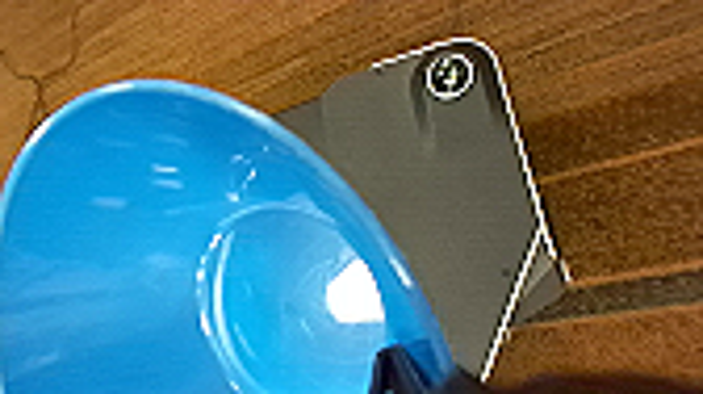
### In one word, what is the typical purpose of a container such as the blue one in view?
Holding

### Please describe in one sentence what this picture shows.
A shiny blue bowl-like container is in front of a flat grey object with white edging and a round emblem near one corner, on a brown wood-patterned surface.

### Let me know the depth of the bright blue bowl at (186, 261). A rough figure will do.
178 millimeters.

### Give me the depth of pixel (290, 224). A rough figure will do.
Estimated at 173 millimeters.

